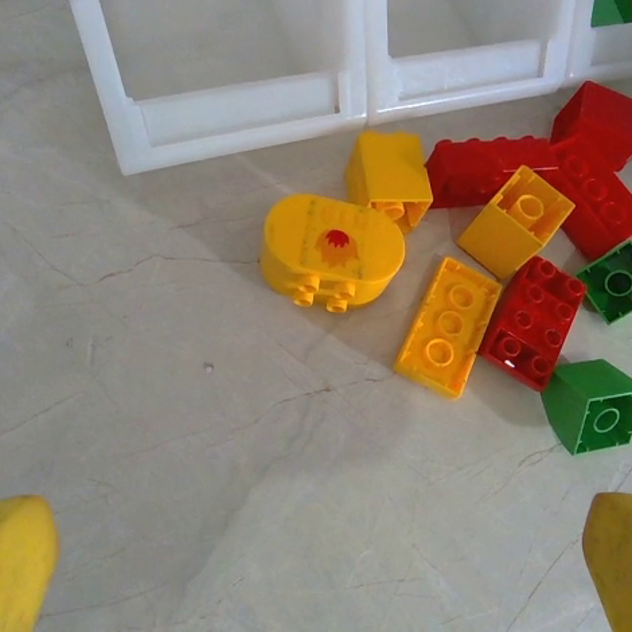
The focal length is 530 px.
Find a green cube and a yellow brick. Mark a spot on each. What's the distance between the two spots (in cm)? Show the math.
Green cube: pixel (593, 402), depth ≈ 23.2 cm
Yellow brick: pixel (527, 211), depth ≈ 25.1 cm
Difference in the image plane ≈ 9.1 cm
Depth difference = 25.1 - 23.2 = 1.9 cm
Straight-line distance = √(difference in the image plane² + depth difference²) = √(9.1² + 1.9²) = 9.3 cm
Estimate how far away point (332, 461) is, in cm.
23.0
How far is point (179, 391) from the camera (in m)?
0.23
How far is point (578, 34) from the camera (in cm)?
28.1
